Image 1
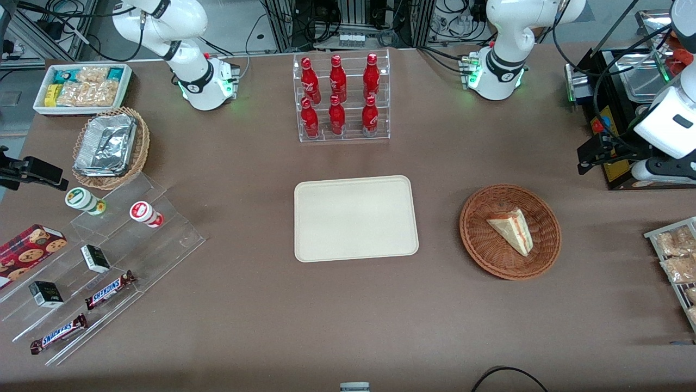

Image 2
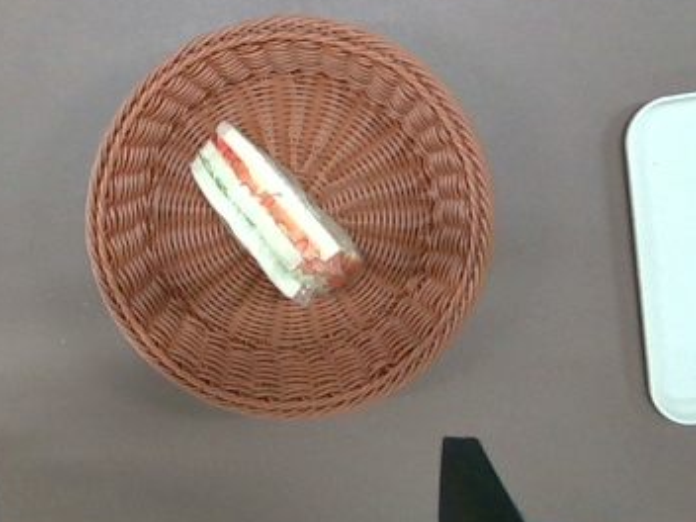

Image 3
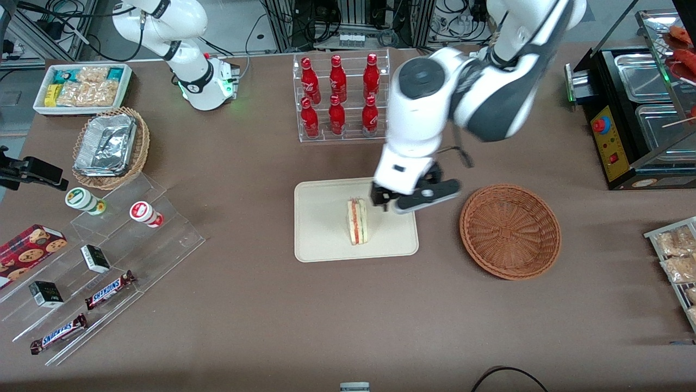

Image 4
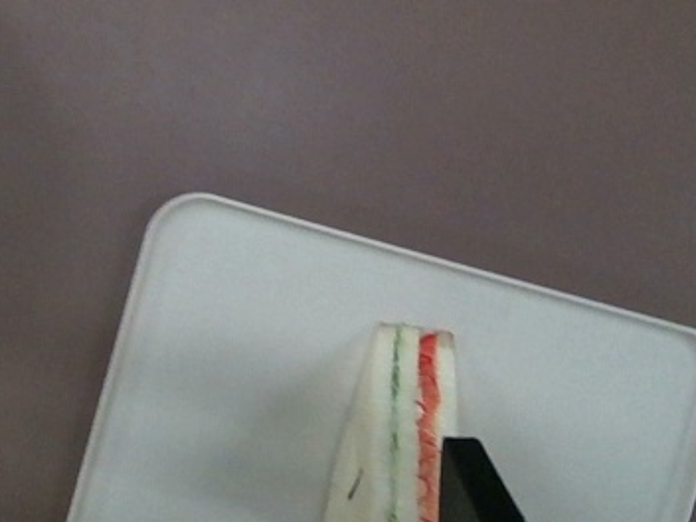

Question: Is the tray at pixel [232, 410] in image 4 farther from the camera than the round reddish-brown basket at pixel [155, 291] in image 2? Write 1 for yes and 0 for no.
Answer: 0

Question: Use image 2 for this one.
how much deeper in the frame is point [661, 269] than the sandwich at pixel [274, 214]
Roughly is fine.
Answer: 13cm

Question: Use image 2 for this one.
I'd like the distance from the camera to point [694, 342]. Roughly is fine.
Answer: 65cm

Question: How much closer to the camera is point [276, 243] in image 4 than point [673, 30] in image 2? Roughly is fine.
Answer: 12cm

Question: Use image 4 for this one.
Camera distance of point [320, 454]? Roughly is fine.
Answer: 49cm

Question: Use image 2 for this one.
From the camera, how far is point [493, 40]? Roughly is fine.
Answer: 59cm

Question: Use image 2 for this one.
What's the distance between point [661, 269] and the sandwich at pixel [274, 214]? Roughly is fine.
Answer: 33cm

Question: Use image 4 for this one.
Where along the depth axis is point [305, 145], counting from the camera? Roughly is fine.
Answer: 48cm

